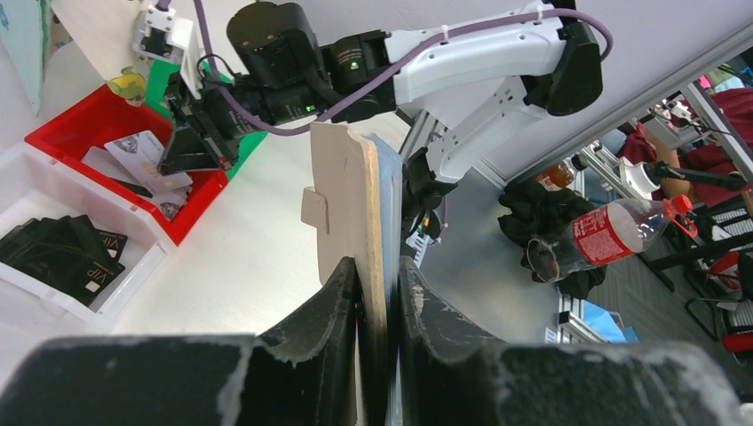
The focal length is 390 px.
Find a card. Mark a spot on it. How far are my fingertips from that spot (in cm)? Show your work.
Where the fingertips would meet: at (377, 262), depth ≈ 14.9 cm
Card: at (137, 150), depth ≈ 45.2 cm
Ahead = object depth - fingertip depth = 45.2 - 14.9 = 30.3 cm
Right of the fingertips ≈ -29.0 cm
Down from the fingertips ≈ -9.4 cm
Total distance = √(ahead² + right² + down²) = √(30.3² + (-29.0)² + (-9.4)²) = 43.0 cm
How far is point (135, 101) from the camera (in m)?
0.398
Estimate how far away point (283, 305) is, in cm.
54.3
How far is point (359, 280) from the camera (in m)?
0.121
